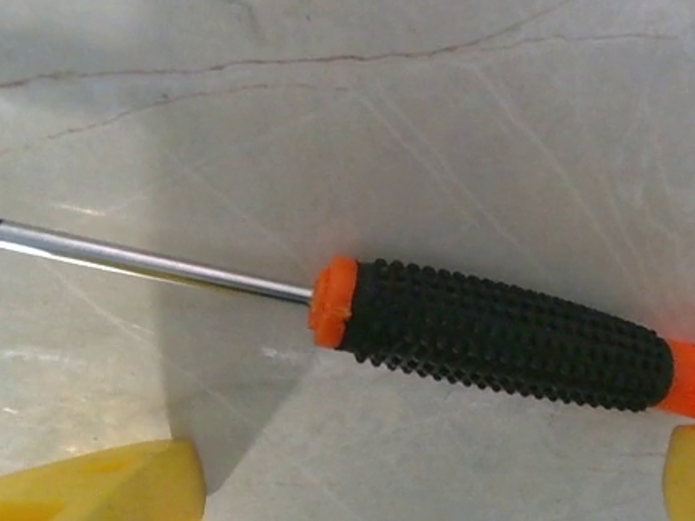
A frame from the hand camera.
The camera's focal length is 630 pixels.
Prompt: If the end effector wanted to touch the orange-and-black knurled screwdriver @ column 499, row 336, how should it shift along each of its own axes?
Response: Right 8 millimetres; up 26 millimetres; back 5 millimetres

